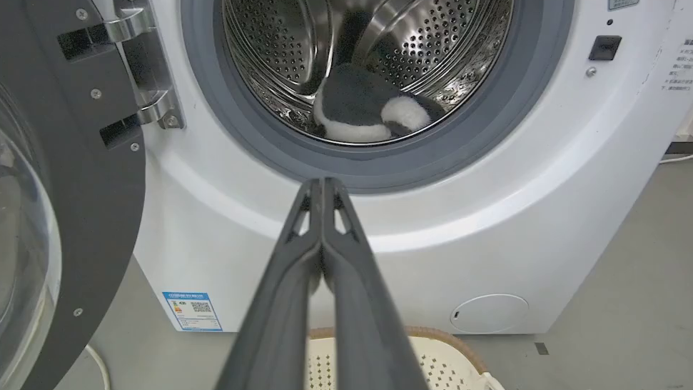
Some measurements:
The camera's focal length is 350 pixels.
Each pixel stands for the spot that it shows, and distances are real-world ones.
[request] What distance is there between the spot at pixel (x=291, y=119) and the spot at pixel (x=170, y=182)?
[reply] about 17.9cm
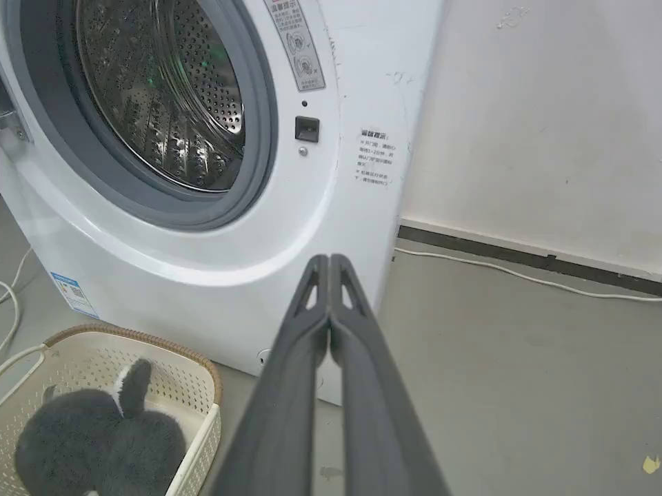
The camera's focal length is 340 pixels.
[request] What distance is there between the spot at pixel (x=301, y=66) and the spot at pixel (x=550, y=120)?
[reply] about 63.5cm
